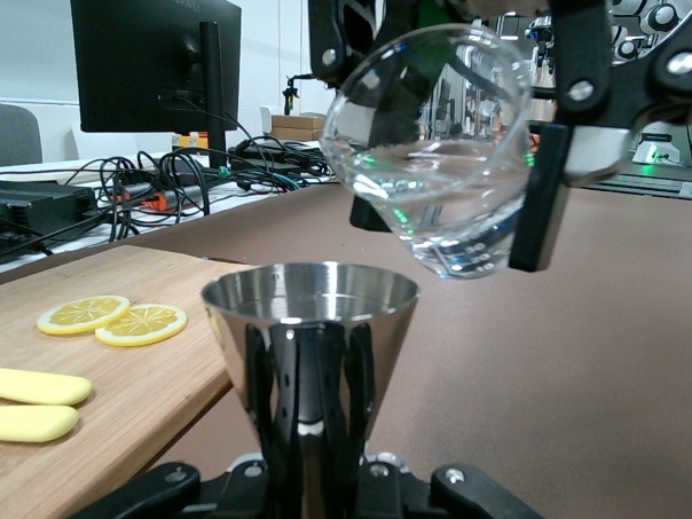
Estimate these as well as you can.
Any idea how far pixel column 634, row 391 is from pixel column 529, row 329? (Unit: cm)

around 9.5 centimeters

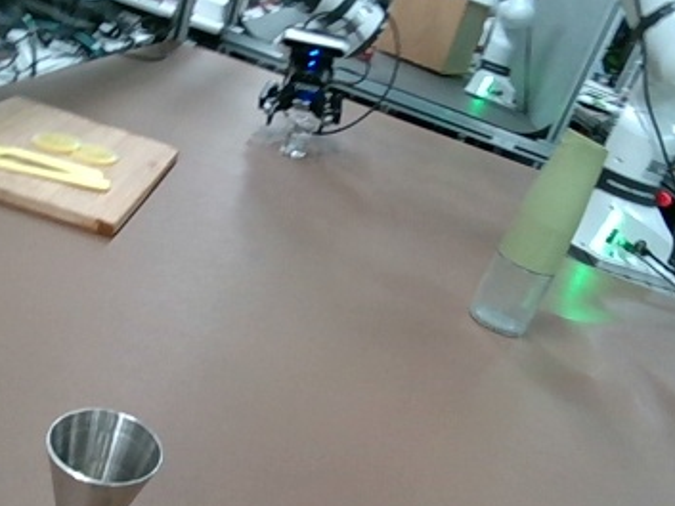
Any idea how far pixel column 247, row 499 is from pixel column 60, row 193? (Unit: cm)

around 43.9 centimeters

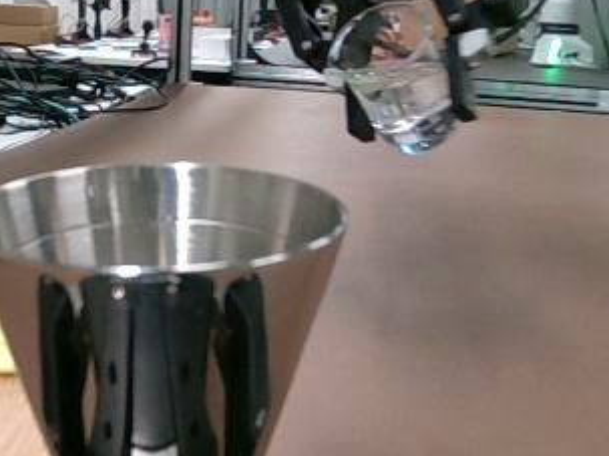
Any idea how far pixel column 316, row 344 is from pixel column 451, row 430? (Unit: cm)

around 10.1 centimeters

